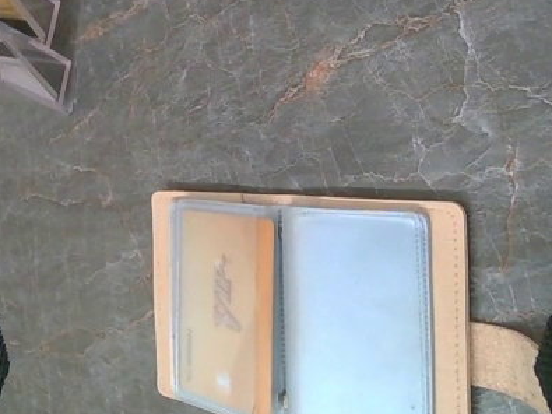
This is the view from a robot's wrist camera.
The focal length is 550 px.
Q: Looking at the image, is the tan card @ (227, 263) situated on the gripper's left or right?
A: Looks like left.
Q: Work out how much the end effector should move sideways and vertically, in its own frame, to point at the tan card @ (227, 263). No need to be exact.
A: It's 2 cm to the left and 9 cm down.
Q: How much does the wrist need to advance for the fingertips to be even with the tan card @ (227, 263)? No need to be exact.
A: Roughly 13 cm.
